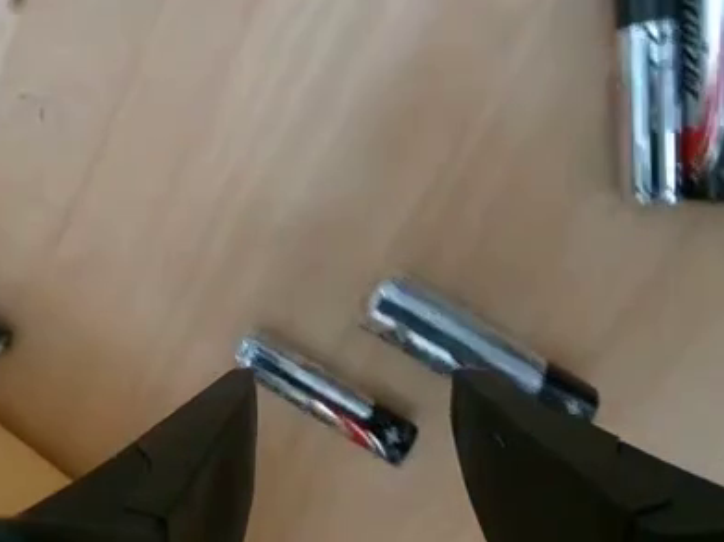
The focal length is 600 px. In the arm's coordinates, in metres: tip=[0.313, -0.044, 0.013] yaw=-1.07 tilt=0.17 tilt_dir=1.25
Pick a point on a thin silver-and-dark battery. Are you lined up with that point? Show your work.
Thin silver-and-dark battery: pixel (323, 400)
Where the gripper would land: (358, 354)
Error right in the picture: about -0.007 m
Error up in the picture: about -0.009 m
Picture right, in the arm's axes = (cos(yaw), sin(yaw)) = (cos(-1.07), sin(-1.07)) = (0.480, -0.877)
Picture up, in the arm's axes = (-sin(yaw), cos(yaw)) = (0.877, 0.480)
Move = error right * picture right + error up * picture up = -0.007 * (0.480, -0.877) + (-0.009) * (0.877, 0.480) = (-0.011, 0.002) m
Target = tip + move = (0.313, -0.044) + (-0.011, 0.002) = (0.302, -0.042) m
Length of the move = sqrt((-0.011)^2 + 0.002^2) = 0.011 m
Lined up (within 0.02 m)? 0.011 < 0.02, so yes
